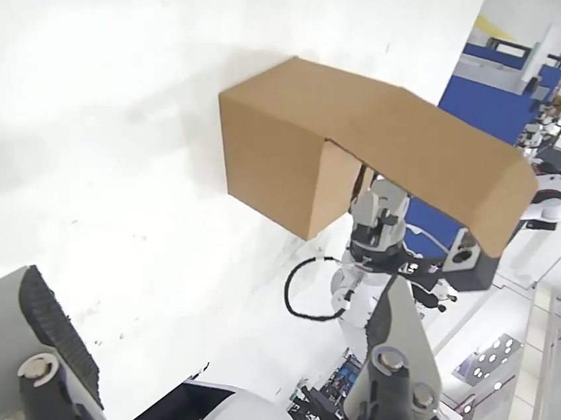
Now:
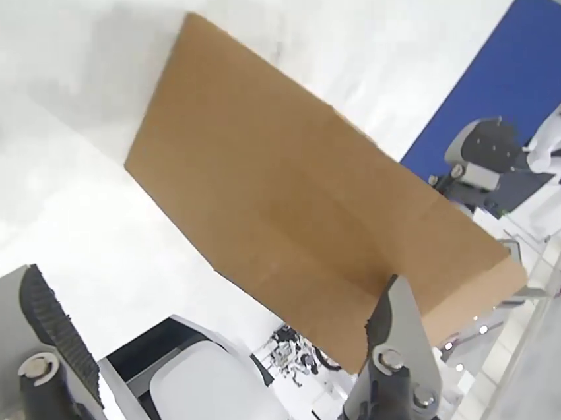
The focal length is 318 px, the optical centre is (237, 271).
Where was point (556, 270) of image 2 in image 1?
[552, 314]
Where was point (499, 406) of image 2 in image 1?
out of view
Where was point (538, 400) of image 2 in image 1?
out of view
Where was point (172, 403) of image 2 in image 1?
out of view
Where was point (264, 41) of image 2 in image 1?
hidden
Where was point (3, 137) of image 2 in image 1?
[164, 186]
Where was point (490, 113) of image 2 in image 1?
hidden
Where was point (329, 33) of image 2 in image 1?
hidden
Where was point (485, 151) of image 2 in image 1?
hidden
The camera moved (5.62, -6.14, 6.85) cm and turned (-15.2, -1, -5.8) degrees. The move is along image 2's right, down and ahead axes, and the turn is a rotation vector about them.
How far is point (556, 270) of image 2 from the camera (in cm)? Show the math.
Match in image 1: (552, 314)
Lens distortion: too large to triangulate
Estimated depth ≈ 646.8 cm
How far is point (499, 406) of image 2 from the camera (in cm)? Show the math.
Match in image 1: out of view, so can't triangulate
Estimated depth ≈ 599.1 cm
